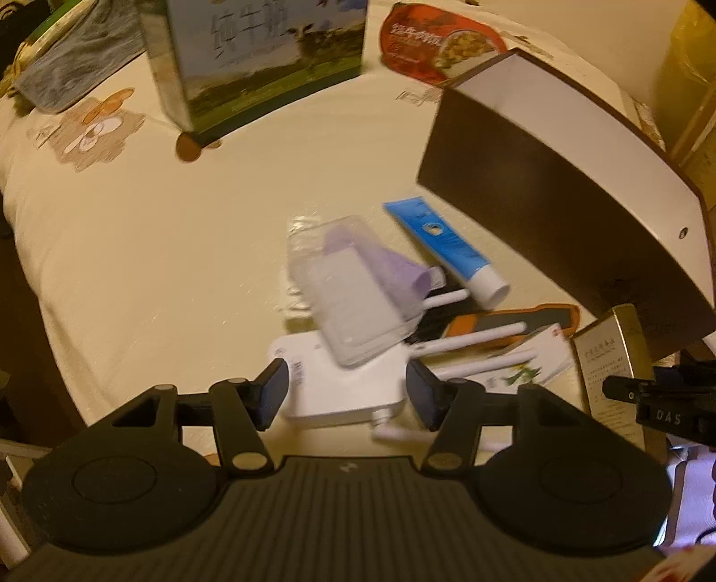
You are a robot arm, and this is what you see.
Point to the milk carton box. (269, 58)
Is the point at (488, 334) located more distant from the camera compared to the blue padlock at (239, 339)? I can't tell, because I don't see any blue padlock.
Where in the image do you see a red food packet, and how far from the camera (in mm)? (430, 45), 404mm
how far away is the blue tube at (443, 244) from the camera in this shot Its depth is about 267mm.
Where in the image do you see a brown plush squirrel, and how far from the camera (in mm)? The camera can't see the brown plush squirrel from here.
